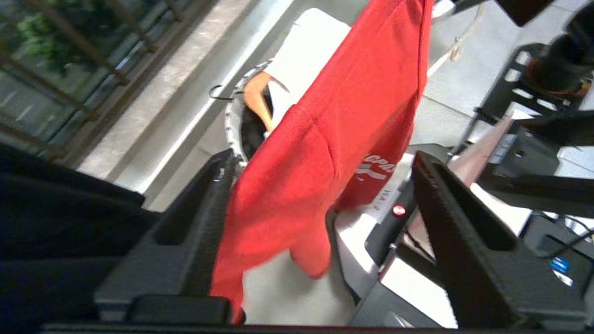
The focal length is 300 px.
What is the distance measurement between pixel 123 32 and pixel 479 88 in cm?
118.8

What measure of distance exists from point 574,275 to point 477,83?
2.751 ft

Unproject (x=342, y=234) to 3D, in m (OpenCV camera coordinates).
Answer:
(0.115, 0.161, 0.772)

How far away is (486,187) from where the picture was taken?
317mm

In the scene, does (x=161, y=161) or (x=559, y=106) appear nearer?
(x=559, y=106)

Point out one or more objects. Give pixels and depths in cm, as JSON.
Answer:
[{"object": "basket", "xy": [235, 125], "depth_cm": 81.9}]

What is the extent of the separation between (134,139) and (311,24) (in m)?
0.594

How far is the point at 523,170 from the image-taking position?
0.994 feet

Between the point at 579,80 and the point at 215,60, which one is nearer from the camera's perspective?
the point at 579,80

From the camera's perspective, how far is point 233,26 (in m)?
0.981

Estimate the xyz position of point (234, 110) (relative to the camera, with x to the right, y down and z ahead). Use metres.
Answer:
(-0.171, -0.165, 0.821)

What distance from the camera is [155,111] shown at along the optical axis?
0.896m

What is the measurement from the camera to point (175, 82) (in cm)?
91.8

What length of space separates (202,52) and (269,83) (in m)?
0.299

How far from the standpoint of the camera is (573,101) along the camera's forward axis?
0.565 meters

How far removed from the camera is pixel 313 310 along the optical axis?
37.30 inches

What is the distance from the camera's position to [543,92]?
571mm
